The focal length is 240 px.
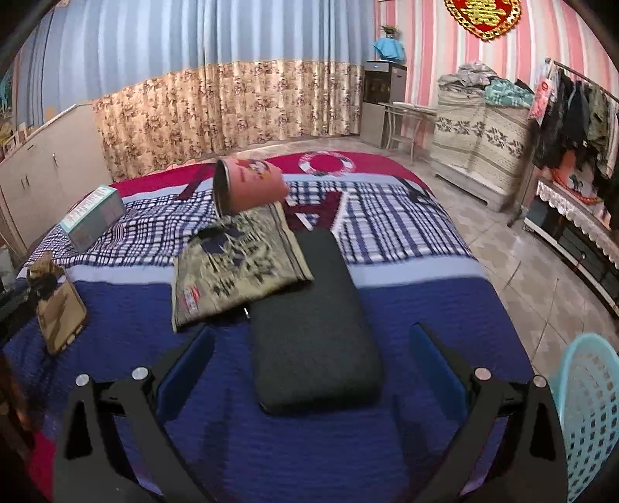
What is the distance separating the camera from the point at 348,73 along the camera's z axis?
208.6 centimetres

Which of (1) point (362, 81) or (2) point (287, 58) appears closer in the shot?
(2) point (287, 58)

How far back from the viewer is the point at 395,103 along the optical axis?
5.941 feet

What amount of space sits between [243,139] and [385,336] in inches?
96.12

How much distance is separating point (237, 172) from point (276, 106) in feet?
7.80

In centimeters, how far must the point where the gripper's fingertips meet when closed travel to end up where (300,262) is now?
5.6

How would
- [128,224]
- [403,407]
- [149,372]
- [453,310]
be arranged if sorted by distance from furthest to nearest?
[128,224], [453,310], [403,407], [149,372]

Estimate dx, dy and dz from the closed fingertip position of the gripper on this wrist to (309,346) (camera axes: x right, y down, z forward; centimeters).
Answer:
(-0.2, 2.1, 1.1)

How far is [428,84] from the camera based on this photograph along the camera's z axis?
177.1cm

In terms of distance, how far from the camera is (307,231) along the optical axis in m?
0.22

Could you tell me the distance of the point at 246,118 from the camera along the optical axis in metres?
2.02

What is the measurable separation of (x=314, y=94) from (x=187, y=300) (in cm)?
264.9

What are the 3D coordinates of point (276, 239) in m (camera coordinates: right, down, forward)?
(-0.027, -0.011, 0.190)

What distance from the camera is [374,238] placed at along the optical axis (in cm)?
24.0

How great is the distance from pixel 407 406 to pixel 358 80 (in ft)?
9.78

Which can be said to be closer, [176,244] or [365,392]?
[365,392]

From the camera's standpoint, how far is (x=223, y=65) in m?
1.54

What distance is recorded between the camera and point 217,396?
0.12 metres

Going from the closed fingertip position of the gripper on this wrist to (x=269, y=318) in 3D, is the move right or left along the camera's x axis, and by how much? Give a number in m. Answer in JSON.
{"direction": "left", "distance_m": 0.029}

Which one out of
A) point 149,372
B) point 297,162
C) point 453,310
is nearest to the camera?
point 149,372

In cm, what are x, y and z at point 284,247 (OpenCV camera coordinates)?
(-2.0, -0.5, 18.4)

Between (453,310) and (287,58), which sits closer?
(453,310)

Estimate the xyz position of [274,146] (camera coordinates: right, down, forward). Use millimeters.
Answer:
(-378, -1127, 2299)

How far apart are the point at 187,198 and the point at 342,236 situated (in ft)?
0.75

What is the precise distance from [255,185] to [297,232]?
0.208ft

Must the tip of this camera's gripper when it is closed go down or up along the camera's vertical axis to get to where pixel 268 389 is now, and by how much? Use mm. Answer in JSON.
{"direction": "down", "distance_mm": 42}

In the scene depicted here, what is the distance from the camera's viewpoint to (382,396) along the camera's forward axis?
4.99 inches
